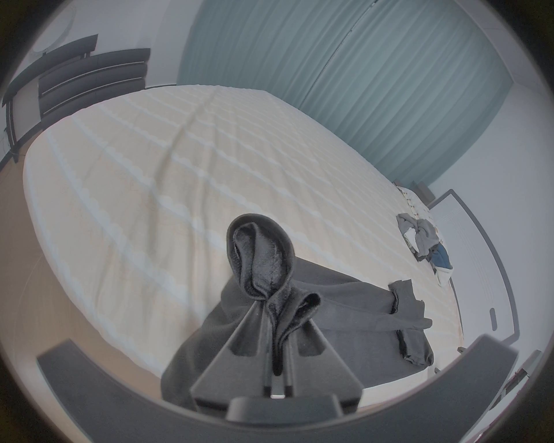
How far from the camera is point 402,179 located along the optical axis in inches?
54.59

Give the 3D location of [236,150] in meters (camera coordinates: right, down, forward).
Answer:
(-0.084, -0.153, 0.295)

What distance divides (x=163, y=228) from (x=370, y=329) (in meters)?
0.315

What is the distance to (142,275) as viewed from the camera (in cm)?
11.0

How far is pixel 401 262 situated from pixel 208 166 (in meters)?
0.571

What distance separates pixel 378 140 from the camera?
1208mm

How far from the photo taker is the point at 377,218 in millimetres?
454

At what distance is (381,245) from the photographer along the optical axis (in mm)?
361

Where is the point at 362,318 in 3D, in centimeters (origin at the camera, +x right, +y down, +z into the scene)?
(12.4, 13.9, 17.2)

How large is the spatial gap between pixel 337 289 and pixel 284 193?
0.617 feet

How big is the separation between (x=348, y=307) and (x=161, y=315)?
0.718 ft

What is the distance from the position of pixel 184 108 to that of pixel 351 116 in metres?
1.471

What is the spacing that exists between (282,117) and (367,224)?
59.7 centimetres

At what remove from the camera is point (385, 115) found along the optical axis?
102.8 cm

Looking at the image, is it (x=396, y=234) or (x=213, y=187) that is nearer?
(x=213, y=187)

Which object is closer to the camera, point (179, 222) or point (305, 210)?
point (179, 222)

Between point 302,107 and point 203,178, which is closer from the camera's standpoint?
point 203,178

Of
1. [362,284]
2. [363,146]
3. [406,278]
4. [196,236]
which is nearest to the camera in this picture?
[196,236]

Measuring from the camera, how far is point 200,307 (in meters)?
0.121

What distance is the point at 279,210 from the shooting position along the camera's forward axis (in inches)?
9.87

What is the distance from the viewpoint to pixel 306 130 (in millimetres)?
680

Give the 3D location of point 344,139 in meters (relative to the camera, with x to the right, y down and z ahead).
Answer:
(0.696, -0.840, 1.329)

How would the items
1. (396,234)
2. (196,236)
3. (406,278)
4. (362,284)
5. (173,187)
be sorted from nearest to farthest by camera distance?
1. (196,236)
2. (173,187)
3. (362,284)
4. (406,278)
5. (396,234)
